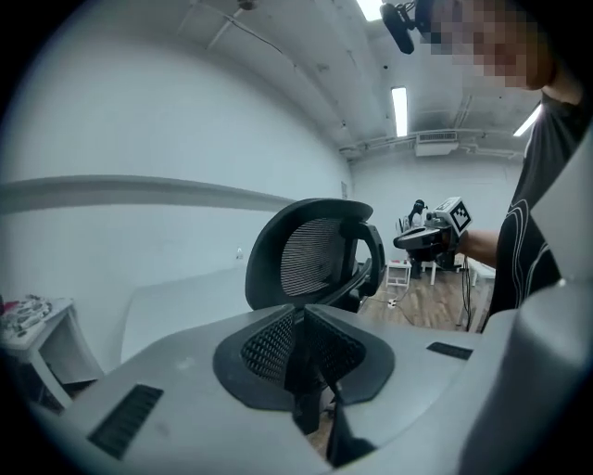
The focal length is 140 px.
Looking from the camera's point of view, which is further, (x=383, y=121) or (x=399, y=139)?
(x=399, y=139)

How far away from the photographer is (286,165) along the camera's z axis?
155.8 centimetres

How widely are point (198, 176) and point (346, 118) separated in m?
2.642

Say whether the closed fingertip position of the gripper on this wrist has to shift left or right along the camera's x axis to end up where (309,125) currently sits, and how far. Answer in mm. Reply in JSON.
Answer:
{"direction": "right", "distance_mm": 190}

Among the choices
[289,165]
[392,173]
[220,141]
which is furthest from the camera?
[392,173]

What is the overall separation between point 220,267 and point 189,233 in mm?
375

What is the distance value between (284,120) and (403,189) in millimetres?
2918

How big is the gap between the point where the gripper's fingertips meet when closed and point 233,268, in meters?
1.238

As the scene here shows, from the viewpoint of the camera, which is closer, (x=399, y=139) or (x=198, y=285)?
(x=198, y=285)

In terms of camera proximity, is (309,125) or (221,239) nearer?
(221,239)

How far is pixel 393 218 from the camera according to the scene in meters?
2.901

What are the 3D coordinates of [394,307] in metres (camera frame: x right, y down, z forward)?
(1.264, 0.936, 1.504)

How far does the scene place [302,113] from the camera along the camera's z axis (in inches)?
69.51

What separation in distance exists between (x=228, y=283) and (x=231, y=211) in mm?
625

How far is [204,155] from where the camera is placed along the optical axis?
85.0cm

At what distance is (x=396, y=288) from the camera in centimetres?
203.5

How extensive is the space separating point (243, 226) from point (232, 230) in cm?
11.7

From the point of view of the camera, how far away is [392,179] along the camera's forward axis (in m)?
2.835

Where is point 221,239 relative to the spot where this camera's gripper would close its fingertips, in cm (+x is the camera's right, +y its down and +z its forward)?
(-64.7, -2.3, 98.4)

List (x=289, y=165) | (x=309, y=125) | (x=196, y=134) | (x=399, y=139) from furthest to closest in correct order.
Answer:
(x=399, y=139)
(x=309, y=125)
(x=289, y=165)
(x=196, y=134)

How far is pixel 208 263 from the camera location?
100.2 cm

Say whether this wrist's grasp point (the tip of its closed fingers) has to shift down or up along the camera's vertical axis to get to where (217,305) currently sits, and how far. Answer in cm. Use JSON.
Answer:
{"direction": "down", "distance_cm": 52.7}

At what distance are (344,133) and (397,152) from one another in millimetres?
1572

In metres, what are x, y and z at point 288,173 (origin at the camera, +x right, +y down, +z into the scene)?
(-0.109, -0.744, 1.583)

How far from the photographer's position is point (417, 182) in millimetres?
2493

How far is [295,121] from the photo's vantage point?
164.3cm

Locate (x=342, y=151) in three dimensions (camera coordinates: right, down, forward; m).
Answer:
(1.026, -1.950, 2.857)
